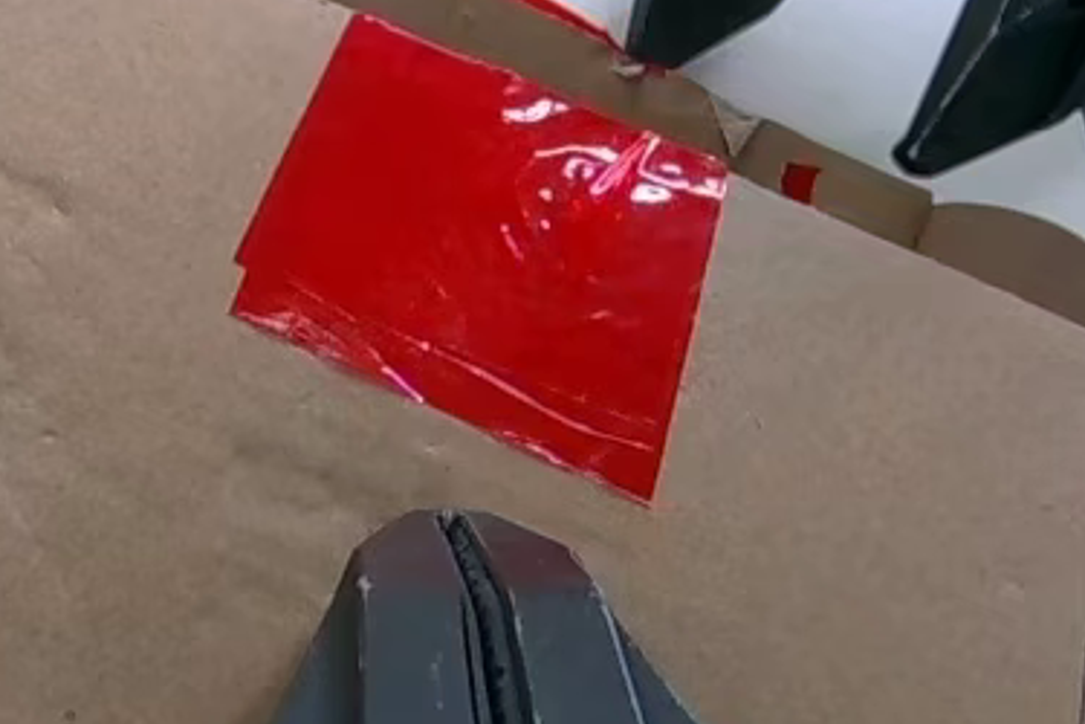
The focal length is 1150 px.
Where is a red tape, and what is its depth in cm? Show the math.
Pixel: (470, 238)
Endpoints: (281, 163), (689, 333)
Apparent size = √((689 − 281)² + (333 − 163)²) = 442 px
Physical size ≈ 4.5 cm
Depth = focal length × physical size / apparent size = 1150 × 4.5 / 442 = 11.7 cm
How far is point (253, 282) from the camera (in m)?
0.11
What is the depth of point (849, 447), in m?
0.12
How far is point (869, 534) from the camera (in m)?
0.11
